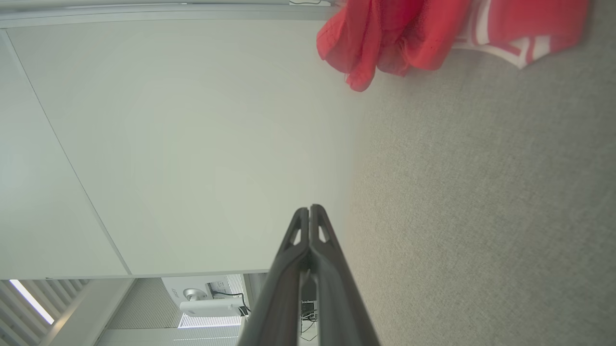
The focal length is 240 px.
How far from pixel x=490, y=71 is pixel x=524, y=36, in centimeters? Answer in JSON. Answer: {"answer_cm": 3.1}
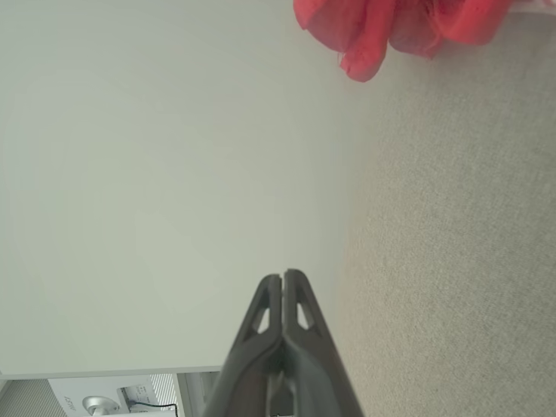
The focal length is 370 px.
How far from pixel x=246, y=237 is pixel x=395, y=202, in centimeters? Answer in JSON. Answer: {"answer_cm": 62.0}
